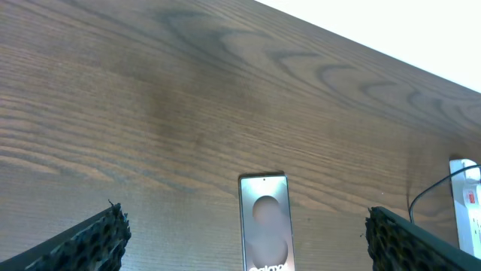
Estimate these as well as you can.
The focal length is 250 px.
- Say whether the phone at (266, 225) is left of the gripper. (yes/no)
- No
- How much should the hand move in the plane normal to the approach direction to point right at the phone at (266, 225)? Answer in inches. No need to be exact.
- 1in to the right; 8in down
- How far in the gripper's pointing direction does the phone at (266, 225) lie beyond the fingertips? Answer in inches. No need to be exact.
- 7in
